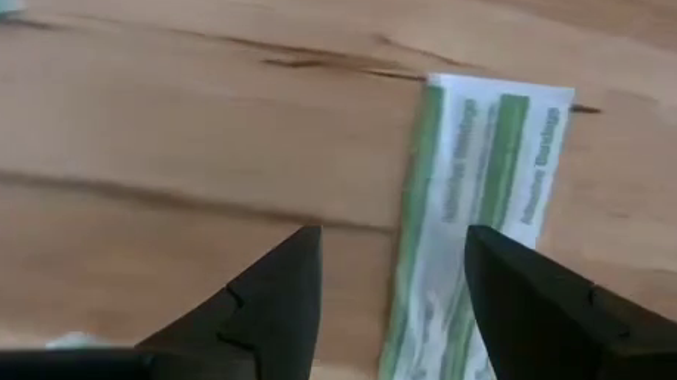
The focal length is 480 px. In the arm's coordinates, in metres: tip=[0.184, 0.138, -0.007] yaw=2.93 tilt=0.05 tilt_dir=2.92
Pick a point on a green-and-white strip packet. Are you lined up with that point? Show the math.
Green-and-white strip packet: pixel (491, 121)
Going straight down, the gripper lands at: (397, 224)
Gap right in the image ≈ 0.021 m
Gap up in the image ≈ 0.025 m
Image right, in the arm's axes = (cos(yaw), sin(yaw)) = (cos(2.93), sin(2.93)) = (-0.978, 0.210)
Image up, in the arm's axes = (-sin(yaw), cos(yaw)) = (-0.210, -0.978)
Move = gap right · image right + gap up · image up = 0.021 · (-0.978, 0.210) + 0.025 · (-0.210, -0.978) = (-0.026, -0.020) m
Goal = tip + move = (0.184, 0.138) + (-0.026, -0.020) = (0.158, 0.118) m
Distance to move = √((-0.026)² + (-0.020)²) = 0.033 m
Lined up (within 0.02 m)? 0.033 ≥ 0.02, so no
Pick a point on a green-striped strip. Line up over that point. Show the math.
Green-striped strip: pixel (429, 118)
Going straight down, the gripper lands at: (397, 224)
Gap right in the image ≈ 0.007 m
Gap up in the image ≈ 0.026 m
Image right, in the arm's axes = (cos(yaw), sin(yaw)) = (cos(2.93), sin(2.93)) = (-0.978, 0.210)
Image up, in the arm's axes = (-sin(yaw), cos(yaw)) = (-0.210, -0.978)
Move = gap right · image right + gap up · image up = 0.007 · (-0.978, 0.210) + 0.026 · (-0.210, -0.978) = (-0.012, -0.024) m
Goal = tip + move = (0.184, 0.138) + (-0.012, -0.024) = (0.172, 0.114) m
Distance to move = √((-0.012)² + (-0.024)²) = 0.027 m
Lined up before moving (within 0.02 m)? 0.027 ≥ 0.02, so no
